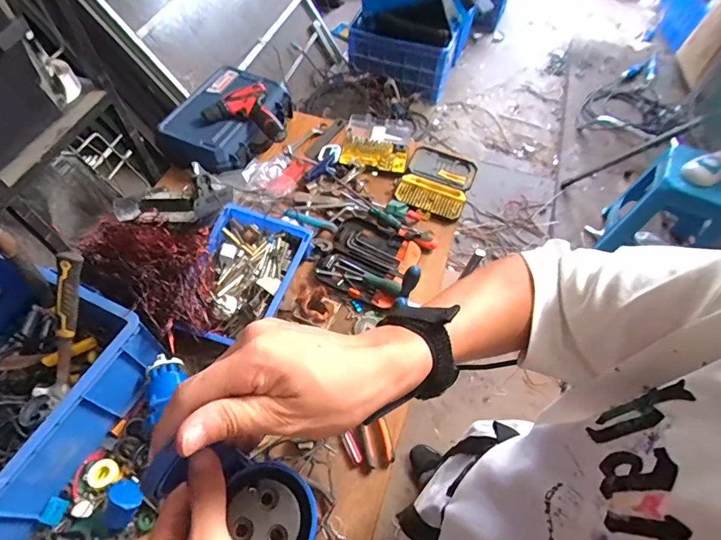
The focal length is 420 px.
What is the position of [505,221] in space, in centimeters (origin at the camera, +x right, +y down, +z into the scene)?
(78.2, -26.0, 225.6)

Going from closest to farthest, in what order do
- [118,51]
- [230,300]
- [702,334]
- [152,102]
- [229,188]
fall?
[702,334] → [230,300] → [229,188] → [118,51] → [152,102]

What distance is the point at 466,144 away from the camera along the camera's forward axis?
270.8cm

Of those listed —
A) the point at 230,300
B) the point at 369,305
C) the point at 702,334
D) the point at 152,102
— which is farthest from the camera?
the point at 152,102

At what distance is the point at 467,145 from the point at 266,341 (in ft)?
8.941

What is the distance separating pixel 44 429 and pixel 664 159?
2.624 m

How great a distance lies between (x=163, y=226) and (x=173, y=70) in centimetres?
132.6

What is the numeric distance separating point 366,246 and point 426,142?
5.544 ft

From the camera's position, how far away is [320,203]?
1131 millimetres

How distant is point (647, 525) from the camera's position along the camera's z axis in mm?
228

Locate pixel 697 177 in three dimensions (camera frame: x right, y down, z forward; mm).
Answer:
(1486, -407, 1841)

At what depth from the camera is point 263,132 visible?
3.754 ft

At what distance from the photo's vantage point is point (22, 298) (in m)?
0.895

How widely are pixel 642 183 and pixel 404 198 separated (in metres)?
1.739

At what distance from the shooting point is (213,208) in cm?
97.4

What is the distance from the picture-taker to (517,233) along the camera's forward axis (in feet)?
7.263

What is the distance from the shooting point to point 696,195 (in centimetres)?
184.6

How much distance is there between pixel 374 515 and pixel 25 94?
3.717ft

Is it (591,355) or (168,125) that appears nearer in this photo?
(591,355)

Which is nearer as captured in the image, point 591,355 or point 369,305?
point 591,355

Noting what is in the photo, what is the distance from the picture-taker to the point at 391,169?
1.238 m

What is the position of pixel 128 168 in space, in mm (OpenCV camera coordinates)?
(-827, -361, 1490)

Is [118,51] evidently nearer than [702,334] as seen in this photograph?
No
